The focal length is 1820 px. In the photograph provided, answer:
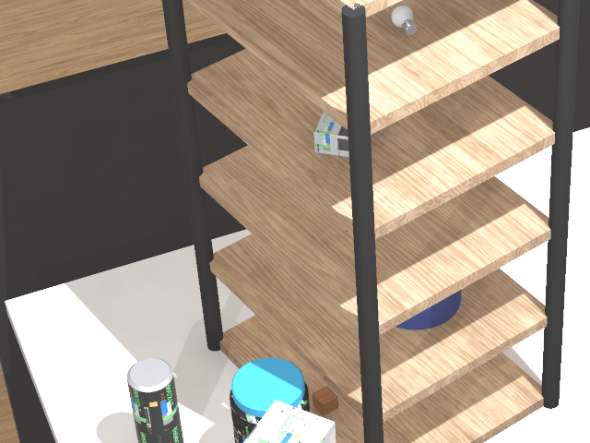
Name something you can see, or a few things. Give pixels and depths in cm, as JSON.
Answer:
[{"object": "bulb", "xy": [404, 18], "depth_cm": 180.7}, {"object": "jar", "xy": [264, 391], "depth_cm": 201.8}]

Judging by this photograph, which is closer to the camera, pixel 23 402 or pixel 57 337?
pixel 57 337

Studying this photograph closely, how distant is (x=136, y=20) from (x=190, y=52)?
161.9 centimetres

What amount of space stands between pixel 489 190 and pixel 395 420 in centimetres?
30.8

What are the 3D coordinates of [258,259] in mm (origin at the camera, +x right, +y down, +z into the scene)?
(-44, 46, 2178)

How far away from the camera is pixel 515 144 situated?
1888mm

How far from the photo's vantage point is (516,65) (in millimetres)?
2662

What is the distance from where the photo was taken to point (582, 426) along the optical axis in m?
2.147

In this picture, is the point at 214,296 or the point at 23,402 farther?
the point at 23,402

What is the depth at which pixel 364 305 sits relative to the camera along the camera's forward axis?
6.060 feet

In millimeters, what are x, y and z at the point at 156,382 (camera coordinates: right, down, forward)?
(-157, 182, 2057)

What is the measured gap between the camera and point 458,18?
6.004 feet

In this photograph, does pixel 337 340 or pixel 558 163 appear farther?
pixel 337 340

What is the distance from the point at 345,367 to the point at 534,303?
0.778 feet

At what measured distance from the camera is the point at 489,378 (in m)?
2.194

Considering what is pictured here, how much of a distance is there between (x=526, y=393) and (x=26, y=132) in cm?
75.2

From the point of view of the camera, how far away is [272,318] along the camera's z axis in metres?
2.101

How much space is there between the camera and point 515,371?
7.218 feet
